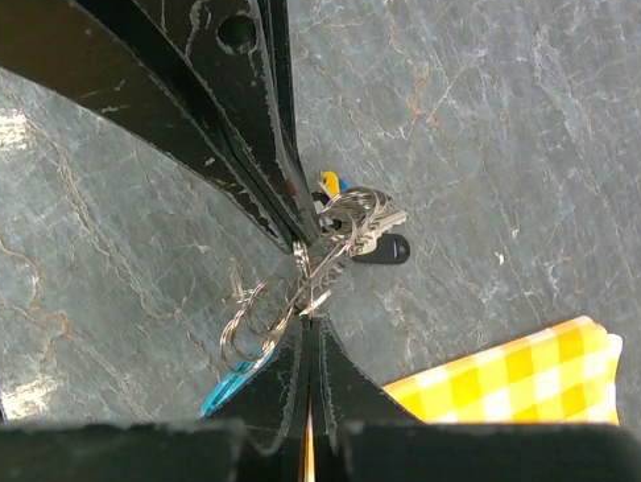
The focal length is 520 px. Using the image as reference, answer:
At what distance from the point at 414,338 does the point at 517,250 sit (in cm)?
11.7

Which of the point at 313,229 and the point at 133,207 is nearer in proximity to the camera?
the point at 313,229

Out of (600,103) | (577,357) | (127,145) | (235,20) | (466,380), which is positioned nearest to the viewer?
(235,20)

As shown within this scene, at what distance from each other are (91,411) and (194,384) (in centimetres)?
5.8

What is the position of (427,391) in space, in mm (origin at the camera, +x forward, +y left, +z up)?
(361, -76, -106)

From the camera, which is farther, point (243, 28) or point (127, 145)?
point (127, 145)

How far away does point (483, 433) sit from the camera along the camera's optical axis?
3.4cm

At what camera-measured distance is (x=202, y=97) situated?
11.0cm

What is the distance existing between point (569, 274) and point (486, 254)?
0.299ft

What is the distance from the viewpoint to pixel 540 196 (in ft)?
1.392

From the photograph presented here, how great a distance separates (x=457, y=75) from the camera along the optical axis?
39.4 centimetres

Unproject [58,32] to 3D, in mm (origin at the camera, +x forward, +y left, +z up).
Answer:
(81, 41, 33)

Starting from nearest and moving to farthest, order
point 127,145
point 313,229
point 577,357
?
point 313,229
point 127,145
point 577,357

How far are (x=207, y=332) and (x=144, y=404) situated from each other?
55 mm

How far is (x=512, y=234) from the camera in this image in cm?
41.0

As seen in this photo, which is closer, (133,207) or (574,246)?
(133,207)

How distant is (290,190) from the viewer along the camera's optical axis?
14.0 centimetres

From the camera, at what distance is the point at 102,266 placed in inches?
11.39

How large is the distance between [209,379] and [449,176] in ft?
0.736

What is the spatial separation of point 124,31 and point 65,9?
0.011 metres

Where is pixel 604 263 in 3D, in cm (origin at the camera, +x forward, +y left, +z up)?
(45.2, -25.1, -2.0)

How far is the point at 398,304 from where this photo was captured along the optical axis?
1.201 feet

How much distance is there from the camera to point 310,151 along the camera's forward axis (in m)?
0.343
